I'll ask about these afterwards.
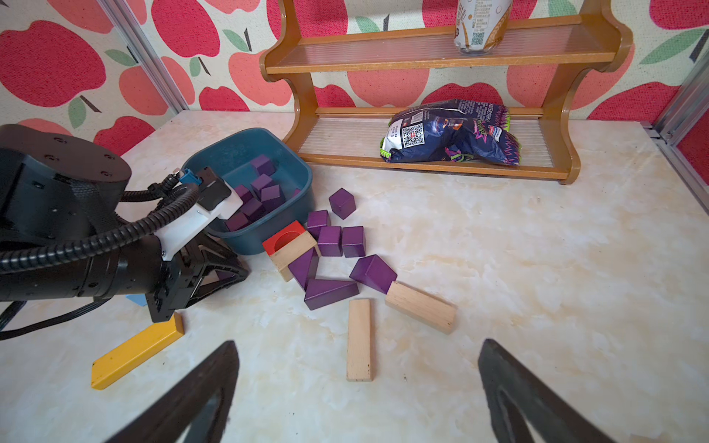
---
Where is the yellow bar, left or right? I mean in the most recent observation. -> left
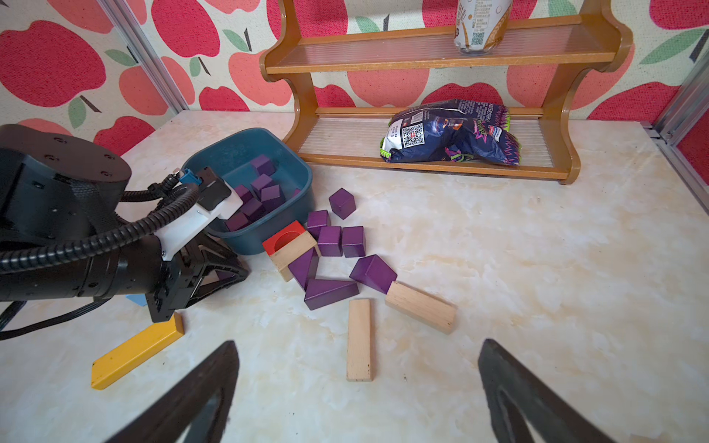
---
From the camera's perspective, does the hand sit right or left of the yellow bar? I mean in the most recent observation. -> right
